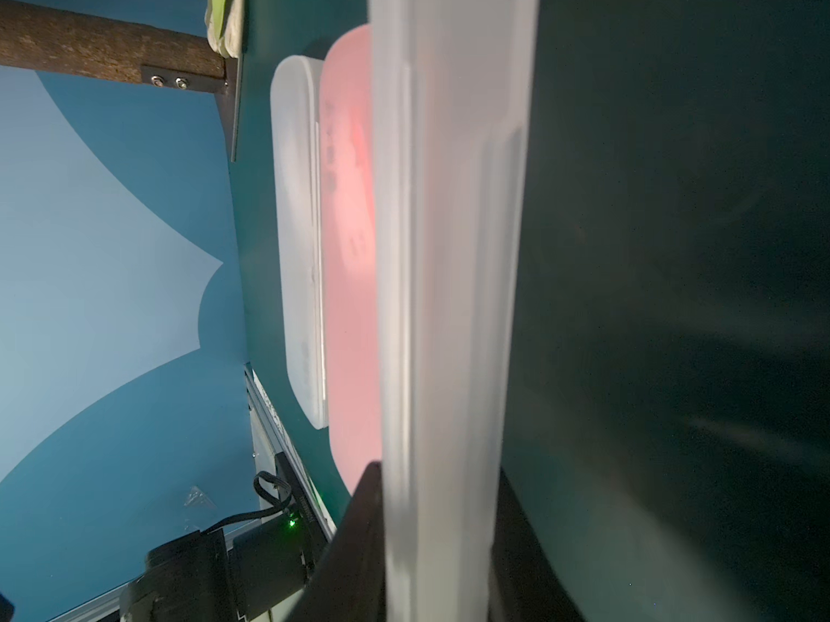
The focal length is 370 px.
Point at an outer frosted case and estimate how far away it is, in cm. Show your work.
Location: (296, 221)
Edge pixels: (296, 55), (301, 408)
Size in pixels = √((301 - 296)² + (408 - 55)²) = 353 px
True size ≈ 20.4 cm
Distance from the camera = focal length × true size / size in pixels = 370 × 20.4 / 353 = 21.4 cm
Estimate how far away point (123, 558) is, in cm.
57.8
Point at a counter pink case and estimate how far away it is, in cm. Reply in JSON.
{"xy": [349, 278], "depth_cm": 17.1}
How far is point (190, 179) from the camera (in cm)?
48.8
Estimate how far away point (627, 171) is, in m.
0.08
